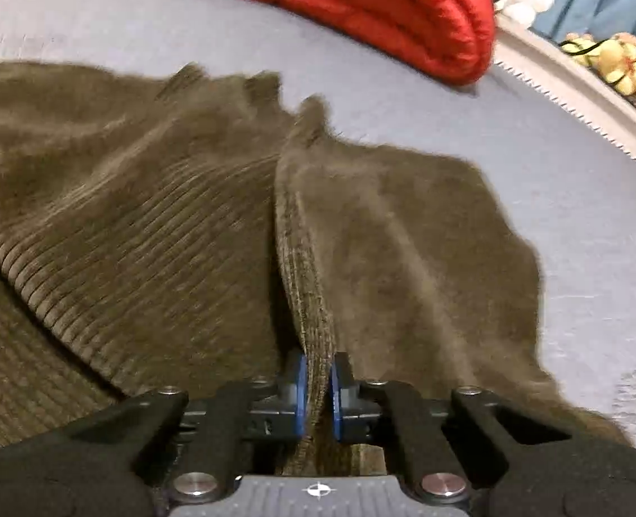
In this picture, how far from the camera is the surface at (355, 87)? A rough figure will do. The depth of the surface at (355, 87) is 58 cm.
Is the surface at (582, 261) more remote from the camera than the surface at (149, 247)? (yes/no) Yes
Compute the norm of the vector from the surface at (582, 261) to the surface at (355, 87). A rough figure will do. Going straight from the surface at (582, 261) to the surface at (355, 87) covers 40 cm.
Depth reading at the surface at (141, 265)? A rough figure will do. Along the camera's viewing axis, the surface at (141, 265) is 20 cm out.
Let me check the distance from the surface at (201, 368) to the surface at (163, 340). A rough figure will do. From the surface at (201, 368) to the surface at (163, 340) it is 2 cm.
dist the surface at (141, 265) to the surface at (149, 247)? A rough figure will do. The vector from the surface at (141, 265) to the surface at (149, 247) has a length of 1 cm.
